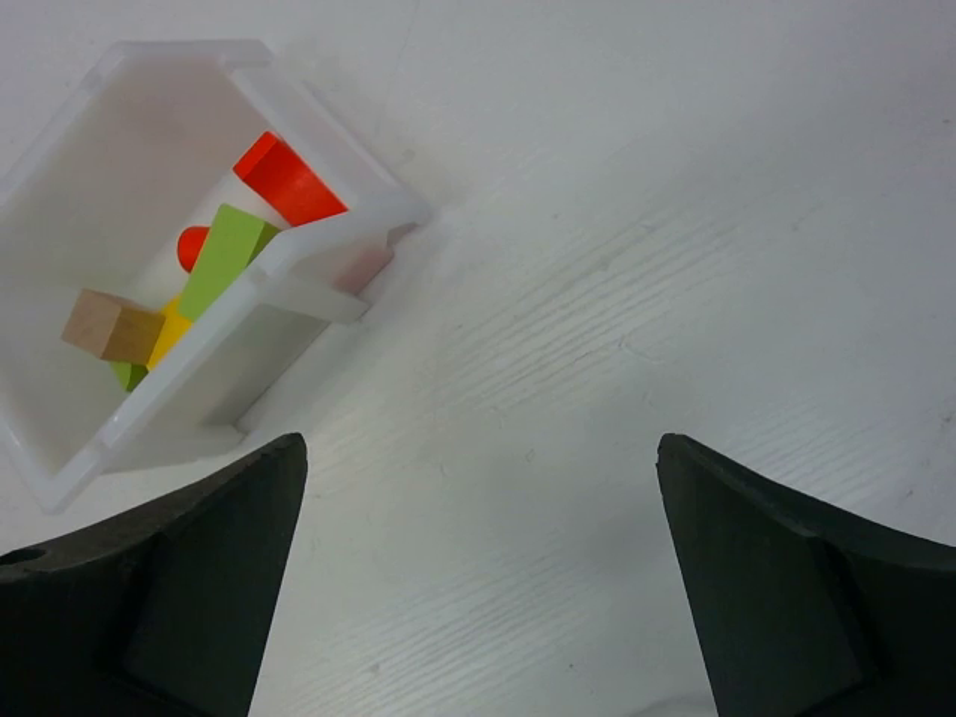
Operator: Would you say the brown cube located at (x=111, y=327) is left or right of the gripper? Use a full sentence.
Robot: In the photo, the brown cube located at (x=111, y=327) is found to the left of the gripper.
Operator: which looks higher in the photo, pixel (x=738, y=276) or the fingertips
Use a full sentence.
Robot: In the photo, pixel (x=738, y=276) appears higher than the fingertips.
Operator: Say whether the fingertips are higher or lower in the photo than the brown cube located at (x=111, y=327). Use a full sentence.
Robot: The fingertips are lower in the photo.
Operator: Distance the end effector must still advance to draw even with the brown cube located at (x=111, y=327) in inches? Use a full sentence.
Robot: Projected onto the approach axis, the distance from the fingertips to the brown cube located at (x=111, y=327) comes to 3.3 in.
